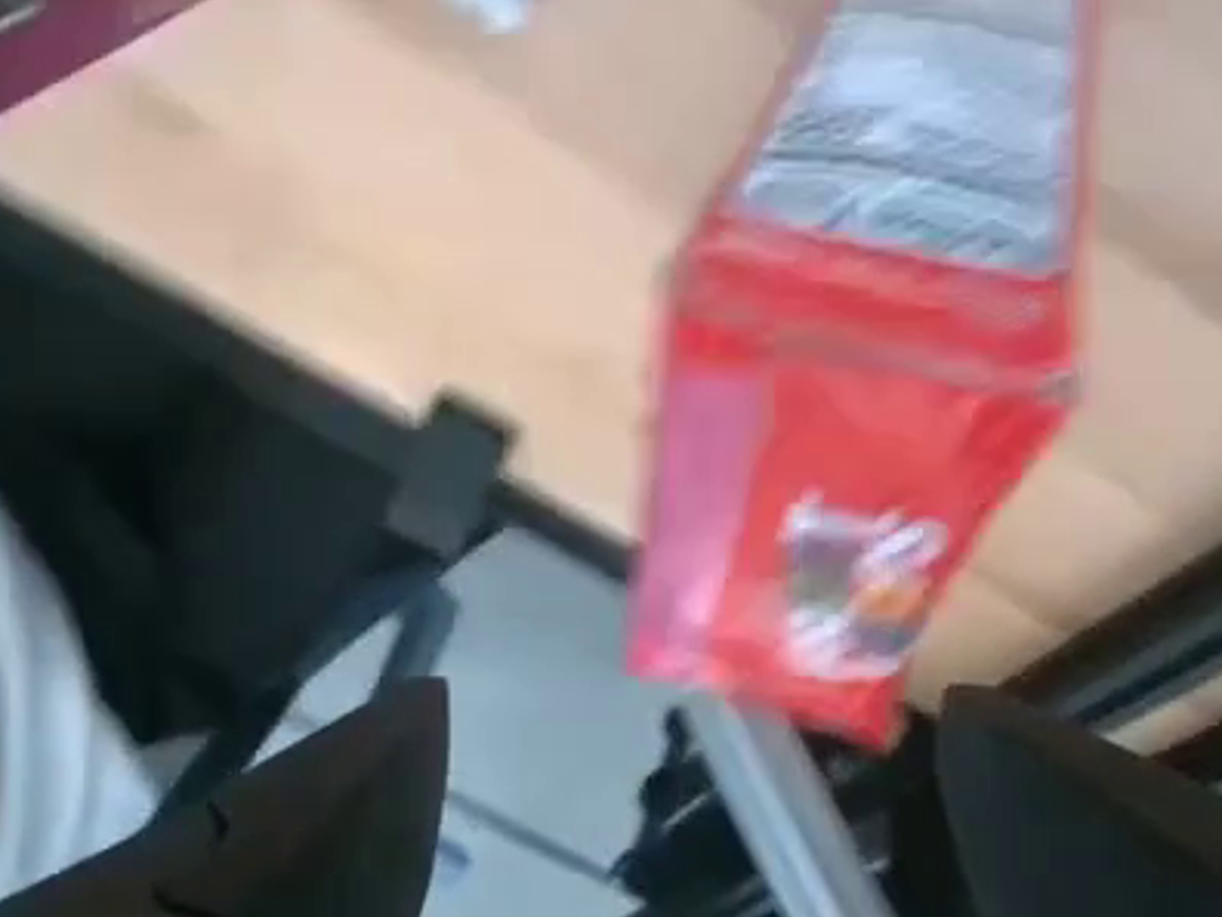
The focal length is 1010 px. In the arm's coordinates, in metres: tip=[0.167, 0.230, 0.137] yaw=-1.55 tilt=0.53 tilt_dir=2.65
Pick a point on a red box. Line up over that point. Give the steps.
Red box: pixel (874, 387)
Where the gripper would land: (758, 559)
Offset right in the picture ≈ 0.010 m
Offset up in the picture ≈ 0.027 m
Picture right, in the arm's axes = (cos(yaw), sin(yaw)) = (cos(-1.55), sin(-1.55)) = (0.021, -1.000)
Picture up, in the arm's axes = (-sin(yaw), cos(yaw)) = (1.000, 0.021)
Move = offset right · picture right + offset up · picture up = 0.010 · (0.021, -1.000) + 0.027 · (1.000, 0.021) = (0.027, -0.009) m
Target = tip + move = (0.167, 0.230) + (0.027, -0.009) = (0.194, 0.221) m
Length of the move = √(0.027² + (-0.009)²) = 0.028 m
Lined up already (within 0.02 m)? 0.028 ≥ 0.02, so no
